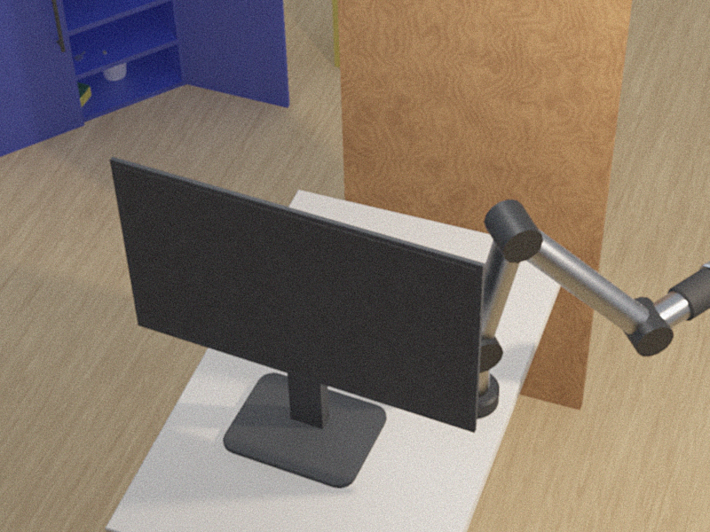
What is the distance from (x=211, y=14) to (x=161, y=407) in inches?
42.90

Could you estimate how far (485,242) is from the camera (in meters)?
2.802

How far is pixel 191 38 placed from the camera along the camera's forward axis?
4118 mm

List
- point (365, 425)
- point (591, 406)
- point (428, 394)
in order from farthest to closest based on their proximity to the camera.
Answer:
point (591, 406) > point (365, 425) > point (428, 394)

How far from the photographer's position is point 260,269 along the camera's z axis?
2.287m

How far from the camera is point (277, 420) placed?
252.0 cm

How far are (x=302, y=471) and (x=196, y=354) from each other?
116.3cm

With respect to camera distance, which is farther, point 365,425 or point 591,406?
point 591,406

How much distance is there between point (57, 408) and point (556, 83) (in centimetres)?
132.5

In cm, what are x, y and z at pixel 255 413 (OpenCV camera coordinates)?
(-15.6, 23.1, 253.1)

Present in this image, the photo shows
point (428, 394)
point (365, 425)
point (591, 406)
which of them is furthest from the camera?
point (591, 406)

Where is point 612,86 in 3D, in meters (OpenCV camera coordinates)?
(0.448, -0.313, 2.821)

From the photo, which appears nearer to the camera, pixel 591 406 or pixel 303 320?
pixel 303 320

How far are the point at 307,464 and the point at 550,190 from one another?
851mm

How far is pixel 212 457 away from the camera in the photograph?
2.484 m

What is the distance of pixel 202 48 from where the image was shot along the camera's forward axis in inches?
162.47

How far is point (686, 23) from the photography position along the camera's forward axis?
172.50 inches

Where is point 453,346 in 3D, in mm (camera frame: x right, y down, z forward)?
(135, 110, 2229)

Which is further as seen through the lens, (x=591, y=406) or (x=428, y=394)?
(x=591, y=406)

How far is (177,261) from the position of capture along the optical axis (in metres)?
2.352

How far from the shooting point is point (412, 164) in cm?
311.8

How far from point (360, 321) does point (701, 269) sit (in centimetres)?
58.0

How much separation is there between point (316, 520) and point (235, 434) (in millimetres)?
200
